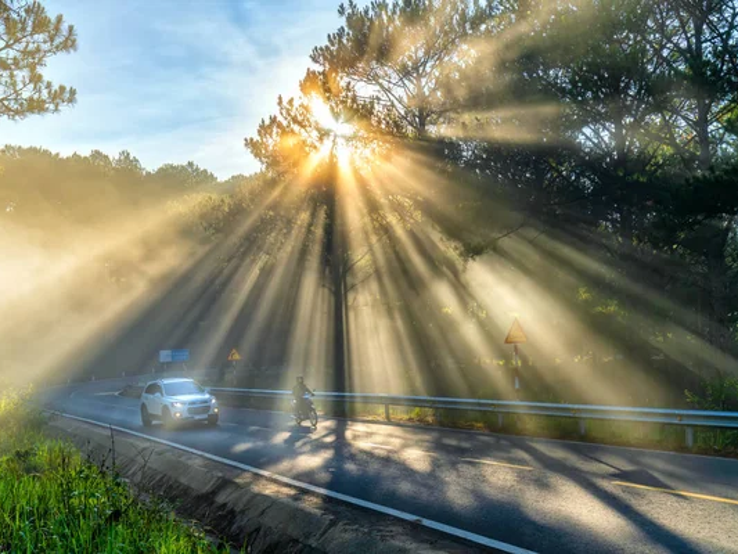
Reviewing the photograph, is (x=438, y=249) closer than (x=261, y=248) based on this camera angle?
Yes

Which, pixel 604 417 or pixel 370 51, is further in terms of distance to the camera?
pixel 370 51

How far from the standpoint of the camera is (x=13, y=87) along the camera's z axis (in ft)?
57.6

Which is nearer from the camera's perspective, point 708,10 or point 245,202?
point 708,10

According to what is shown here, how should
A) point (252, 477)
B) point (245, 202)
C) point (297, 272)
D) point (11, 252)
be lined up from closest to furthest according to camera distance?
point (252, 477) → point (245, 202) → point (297, 272) → point (11, 252)

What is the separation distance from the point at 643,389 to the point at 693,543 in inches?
695

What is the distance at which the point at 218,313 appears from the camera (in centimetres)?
7029

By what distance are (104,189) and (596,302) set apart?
57497 millimetres

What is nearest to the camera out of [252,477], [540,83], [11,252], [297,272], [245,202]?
[252,477]

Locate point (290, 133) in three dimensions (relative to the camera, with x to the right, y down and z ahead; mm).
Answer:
(-3885, -7051, 32042)

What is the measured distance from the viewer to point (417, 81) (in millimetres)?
28340

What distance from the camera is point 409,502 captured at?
9417mm

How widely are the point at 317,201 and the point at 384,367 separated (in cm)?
1255

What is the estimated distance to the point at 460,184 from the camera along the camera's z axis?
2145 cm

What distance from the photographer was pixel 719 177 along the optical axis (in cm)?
1746

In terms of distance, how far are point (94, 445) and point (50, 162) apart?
5809 centimetres

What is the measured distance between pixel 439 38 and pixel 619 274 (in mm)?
12366

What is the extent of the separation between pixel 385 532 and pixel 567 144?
17.7 m

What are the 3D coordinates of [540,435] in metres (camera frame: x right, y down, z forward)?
(4.27, 3.94, 16.23)

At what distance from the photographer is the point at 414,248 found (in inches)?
1127

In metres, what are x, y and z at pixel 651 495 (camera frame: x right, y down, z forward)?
(3.98, 3.07, 9.19)

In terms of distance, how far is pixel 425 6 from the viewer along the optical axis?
89.9 feet

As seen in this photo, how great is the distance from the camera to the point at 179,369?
6839cm
